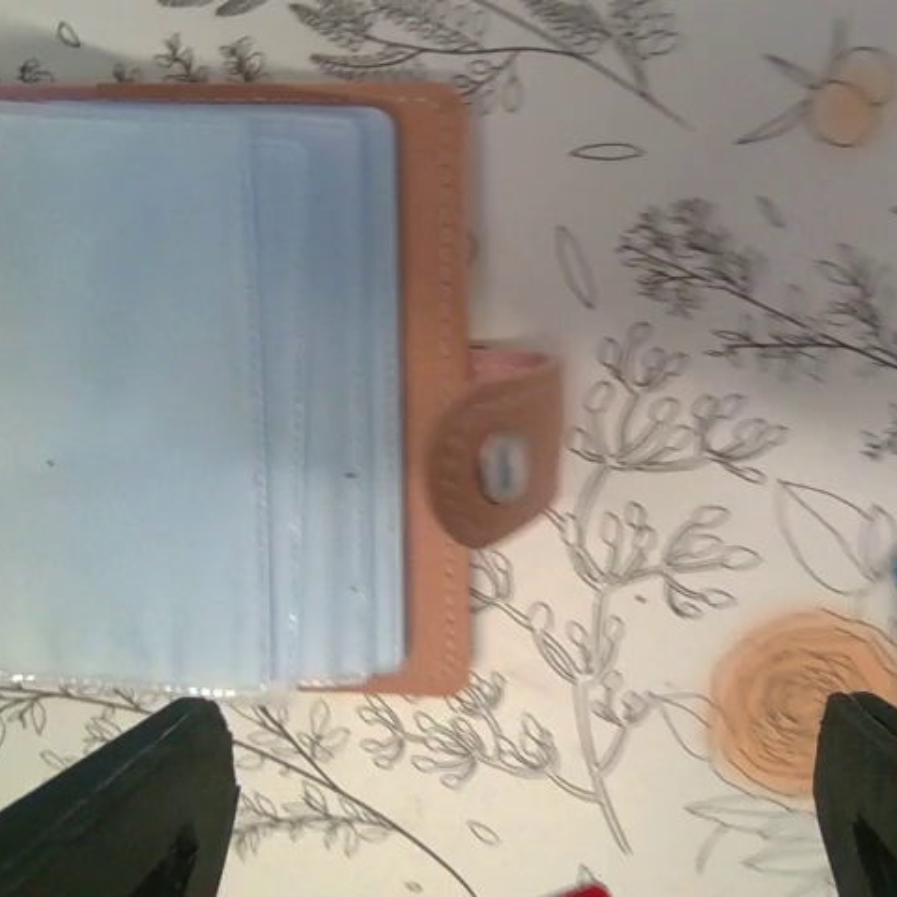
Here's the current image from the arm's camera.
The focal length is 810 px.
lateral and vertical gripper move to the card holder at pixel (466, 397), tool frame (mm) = left: 12; up: 23
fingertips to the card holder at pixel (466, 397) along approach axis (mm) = 53
